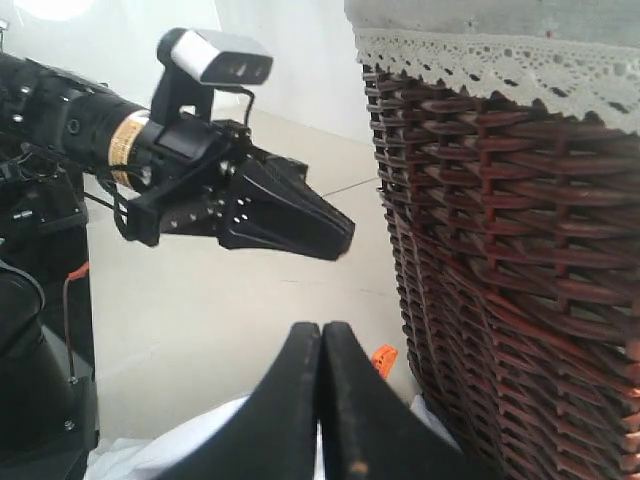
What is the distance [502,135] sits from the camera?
0.201m

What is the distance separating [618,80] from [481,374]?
20.3 centimetres

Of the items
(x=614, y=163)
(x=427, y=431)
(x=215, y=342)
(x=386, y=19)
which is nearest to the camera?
(x=427, y=431)

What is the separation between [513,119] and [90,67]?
1.651 meters

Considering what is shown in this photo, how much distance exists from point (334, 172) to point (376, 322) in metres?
0.535

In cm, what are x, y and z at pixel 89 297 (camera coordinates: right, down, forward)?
(-35.2, 11.7, 76.3)

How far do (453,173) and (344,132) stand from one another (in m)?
1.037

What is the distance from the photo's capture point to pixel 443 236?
0.274 metres

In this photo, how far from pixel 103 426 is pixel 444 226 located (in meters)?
0.428

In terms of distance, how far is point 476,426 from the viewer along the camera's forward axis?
0.330m

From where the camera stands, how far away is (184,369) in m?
0.568

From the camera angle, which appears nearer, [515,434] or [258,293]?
[515,434]

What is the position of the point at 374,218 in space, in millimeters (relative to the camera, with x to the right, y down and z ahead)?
(95, -4, 836)

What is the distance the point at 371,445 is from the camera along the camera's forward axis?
0.068 meters

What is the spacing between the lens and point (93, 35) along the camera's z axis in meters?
1.537

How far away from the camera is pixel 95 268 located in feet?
2.797

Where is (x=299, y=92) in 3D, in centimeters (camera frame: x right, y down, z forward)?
(-5.4, -36.6, 140.5)

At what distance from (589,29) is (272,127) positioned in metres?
1.424

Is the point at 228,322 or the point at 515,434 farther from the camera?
the point at 228,322

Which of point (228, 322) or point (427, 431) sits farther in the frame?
point (228, 322)

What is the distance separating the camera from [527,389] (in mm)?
258

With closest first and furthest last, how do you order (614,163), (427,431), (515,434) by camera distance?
(427,431)
(614,163)
(515,434)

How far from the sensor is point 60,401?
499 mm
